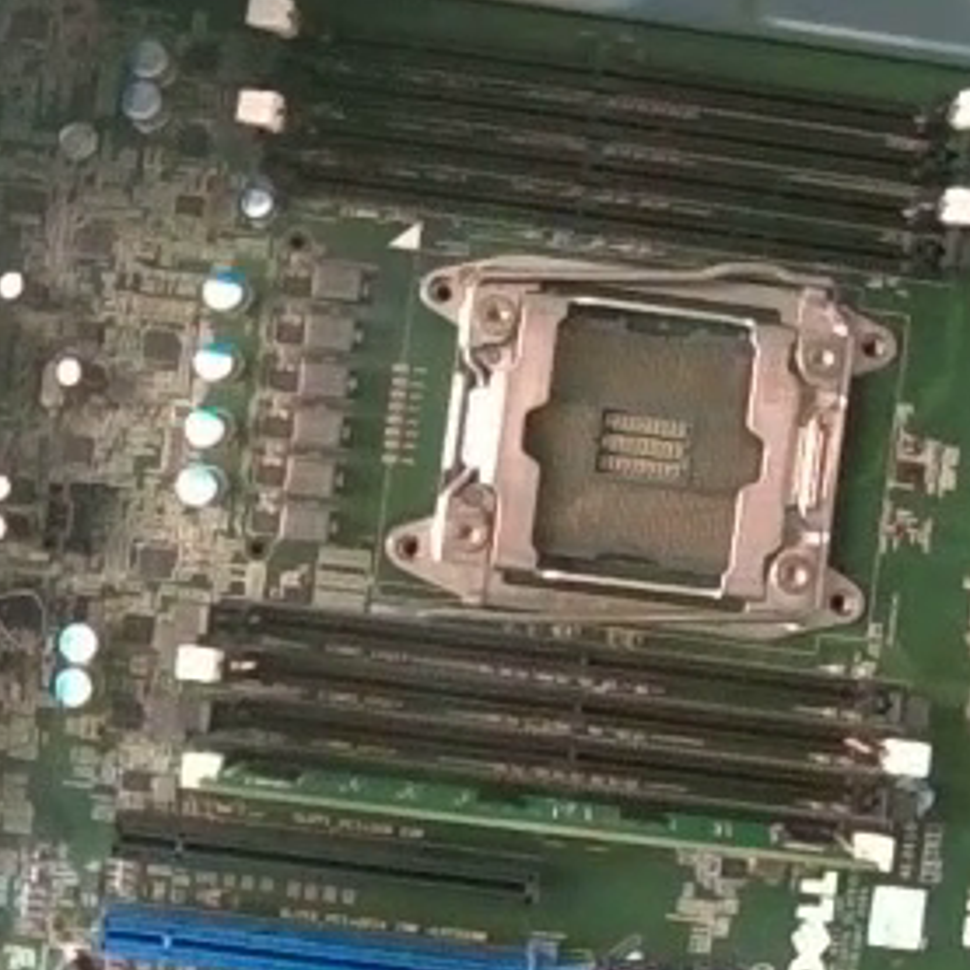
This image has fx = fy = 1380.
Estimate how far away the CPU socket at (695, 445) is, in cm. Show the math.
True size ~ 8.4 cm
Endpoints: (451, 416), (837, 463)
Apparent size = sqrt((837 - 451)**2 + (463 - 416)**2) = 389 px
Distance = focal length * true size / apparent size = 1380 * 8.4 / 389 = 29.8 cm
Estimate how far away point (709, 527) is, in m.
0.301
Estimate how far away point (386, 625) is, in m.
0.298
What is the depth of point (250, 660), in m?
0.295
